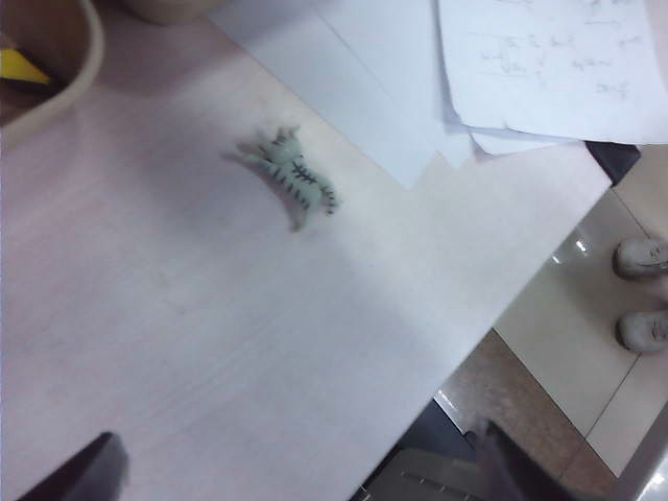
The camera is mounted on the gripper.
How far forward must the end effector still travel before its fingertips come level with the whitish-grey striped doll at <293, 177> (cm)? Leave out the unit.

18.8

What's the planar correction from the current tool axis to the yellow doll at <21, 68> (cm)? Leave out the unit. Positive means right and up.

[-14.5, 4.7]

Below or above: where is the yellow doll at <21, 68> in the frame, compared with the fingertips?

Above

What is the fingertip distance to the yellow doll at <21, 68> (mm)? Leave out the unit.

230

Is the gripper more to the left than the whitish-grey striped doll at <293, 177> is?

No

